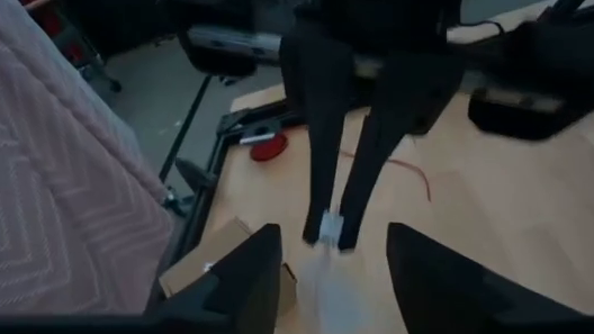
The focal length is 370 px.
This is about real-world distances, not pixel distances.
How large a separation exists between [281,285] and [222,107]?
227.8 centimetres

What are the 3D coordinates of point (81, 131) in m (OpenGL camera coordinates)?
(-0.641, 0.107, -1.092)

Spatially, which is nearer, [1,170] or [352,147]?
[352,147]

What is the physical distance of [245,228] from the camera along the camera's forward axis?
0.39 m

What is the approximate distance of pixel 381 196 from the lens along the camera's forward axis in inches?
16.77

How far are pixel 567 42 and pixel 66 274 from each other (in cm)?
110.6

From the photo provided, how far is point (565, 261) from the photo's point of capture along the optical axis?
295 mm

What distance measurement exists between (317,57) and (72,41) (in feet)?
13.58

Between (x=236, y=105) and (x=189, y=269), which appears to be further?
(x=236, y=105)

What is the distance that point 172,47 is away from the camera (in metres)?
4.08

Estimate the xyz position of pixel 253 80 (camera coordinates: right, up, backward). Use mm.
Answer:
(-312, 625, -2649)

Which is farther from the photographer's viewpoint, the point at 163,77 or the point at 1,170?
the point at 163,77

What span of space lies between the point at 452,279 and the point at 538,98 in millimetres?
118

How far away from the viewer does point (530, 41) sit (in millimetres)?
133

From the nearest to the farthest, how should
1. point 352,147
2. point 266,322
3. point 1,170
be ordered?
point 266,322
point 352,147
point 1,170

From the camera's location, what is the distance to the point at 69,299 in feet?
3.03

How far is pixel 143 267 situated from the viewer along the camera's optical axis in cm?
122.6

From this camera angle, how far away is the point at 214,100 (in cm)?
263.5

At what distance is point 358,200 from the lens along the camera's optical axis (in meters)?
0.13

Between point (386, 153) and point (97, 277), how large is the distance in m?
1.11

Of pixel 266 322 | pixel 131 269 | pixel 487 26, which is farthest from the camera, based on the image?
pixel 131 269

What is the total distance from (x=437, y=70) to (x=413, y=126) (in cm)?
3.4

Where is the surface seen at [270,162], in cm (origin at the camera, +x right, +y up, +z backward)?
(-4.0, 0.7, -55.8)
